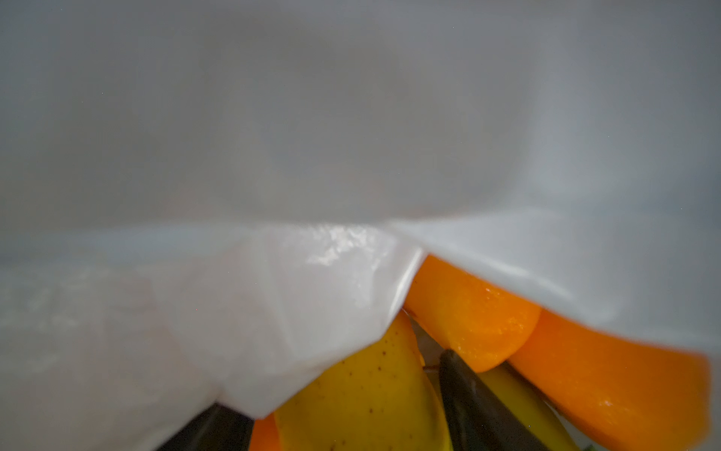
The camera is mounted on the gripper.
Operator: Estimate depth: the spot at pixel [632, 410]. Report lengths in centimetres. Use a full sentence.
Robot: From the viewpoint of this photo, the spot at pixel [632, 410] is 10cm away.
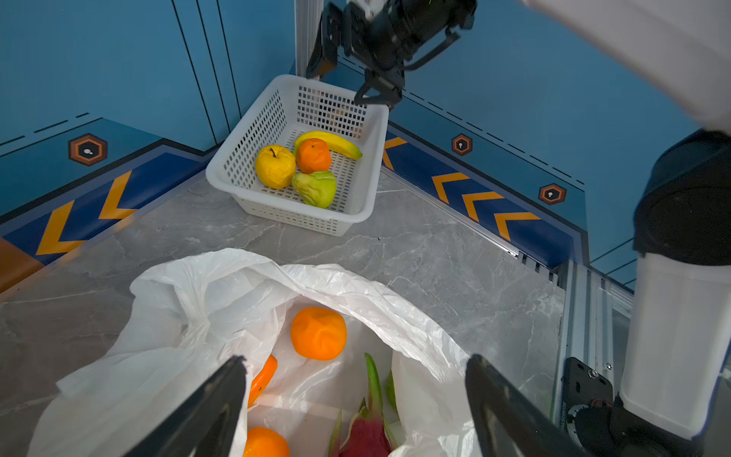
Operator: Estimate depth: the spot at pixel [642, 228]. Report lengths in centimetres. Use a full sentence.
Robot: From the viewpoint of this photo, the spot at pixel [642, 228] is 20cm away.
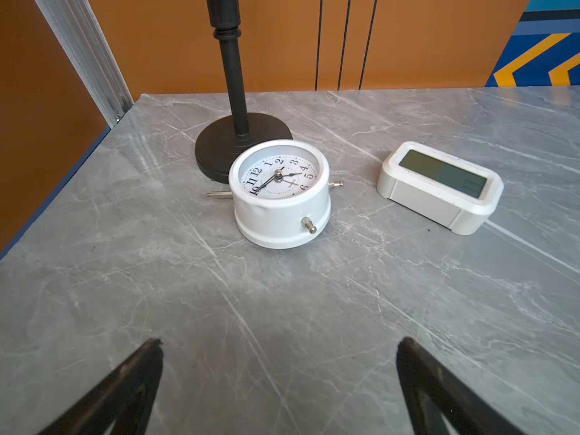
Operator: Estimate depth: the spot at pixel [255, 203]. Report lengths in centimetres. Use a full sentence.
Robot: From the viewpoint of this photo, the spot at pixel [255, 203] is 17cm away.
